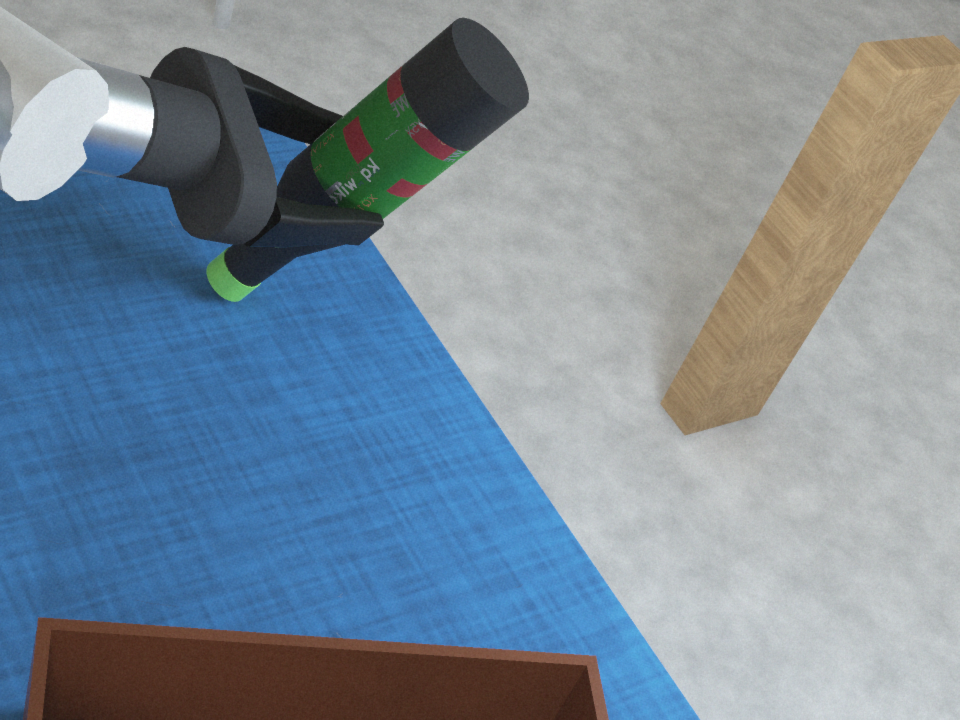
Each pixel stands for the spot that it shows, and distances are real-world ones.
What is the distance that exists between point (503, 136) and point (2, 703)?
181.1 cm

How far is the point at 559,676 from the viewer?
706 mm

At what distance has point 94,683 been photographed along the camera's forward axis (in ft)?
2.18

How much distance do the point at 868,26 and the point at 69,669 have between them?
275.6 centimetres

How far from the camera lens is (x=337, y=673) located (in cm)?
68.1

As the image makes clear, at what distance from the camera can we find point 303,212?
776 millimetres

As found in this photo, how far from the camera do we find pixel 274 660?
2.189ft

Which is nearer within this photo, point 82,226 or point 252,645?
point 252,645

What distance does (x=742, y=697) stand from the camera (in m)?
1.73

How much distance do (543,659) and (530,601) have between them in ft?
0.39

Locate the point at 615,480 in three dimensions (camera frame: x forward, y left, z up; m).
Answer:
(1.915, -0.177, -0.158)

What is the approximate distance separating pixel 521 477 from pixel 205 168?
0.896 ft

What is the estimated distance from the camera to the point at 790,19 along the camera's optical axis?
9.829 feet

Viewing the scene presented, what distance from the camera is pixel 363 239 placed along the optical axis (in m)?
0.84

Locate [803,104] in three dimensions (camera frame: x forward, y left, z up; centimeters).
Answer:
(276.4, -61.1, 48.3)

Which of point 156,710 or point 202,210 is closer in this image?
point 156,710

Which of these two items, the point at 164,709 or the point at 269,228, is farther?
the point at 269,228

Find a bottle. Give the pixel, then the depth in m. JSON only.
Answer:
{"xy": [392, 142], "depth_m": 0.801}
